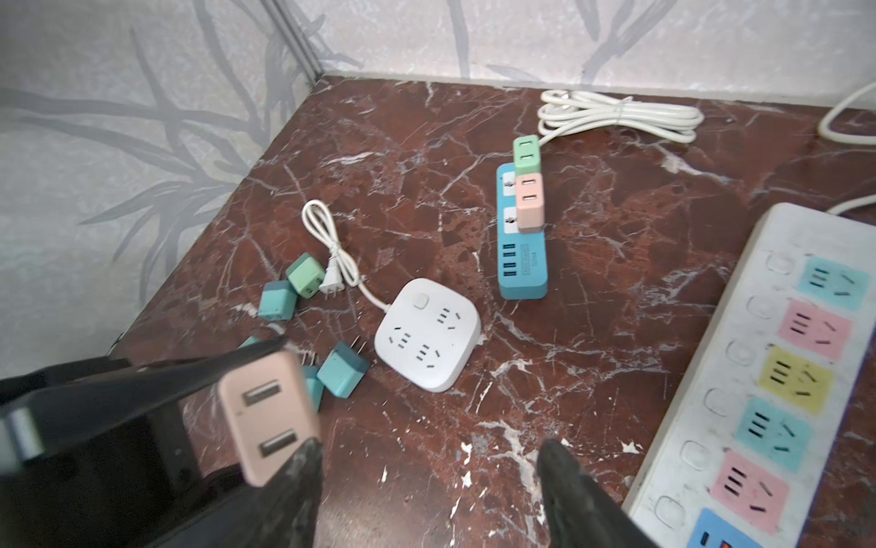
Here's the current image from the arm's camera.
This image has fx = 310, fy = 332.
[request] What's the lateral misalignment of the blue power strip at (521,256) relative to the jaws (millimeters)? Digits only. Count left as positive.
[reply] -106
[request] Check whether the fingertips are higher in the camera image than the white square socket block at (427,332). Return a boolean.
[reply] false
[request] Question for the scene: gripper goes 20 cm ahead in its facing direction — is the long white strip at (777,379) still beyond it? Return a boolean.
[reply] false
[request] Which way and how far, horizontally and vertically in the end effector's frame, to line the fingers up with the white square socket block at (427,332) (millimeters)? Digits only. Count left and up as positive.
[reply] -4, -111
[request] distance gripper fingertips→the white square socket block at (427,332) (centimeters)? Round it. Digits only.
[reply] 23
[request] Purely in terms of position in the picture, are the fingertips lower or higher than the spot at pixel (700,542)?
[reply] higher
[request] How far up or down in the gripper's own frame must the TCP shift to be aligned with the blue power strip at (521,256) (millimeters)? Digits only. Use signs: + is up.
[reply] -44
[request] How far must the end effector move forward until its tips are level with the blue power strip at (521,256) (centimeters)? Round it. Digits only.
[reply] 24
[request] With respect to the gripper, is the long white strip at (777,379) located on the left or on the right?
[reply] right
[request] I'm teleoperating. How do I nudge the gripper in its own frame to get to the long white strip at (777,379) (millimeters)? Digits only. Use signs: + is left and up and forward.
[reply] -263, -80, 108
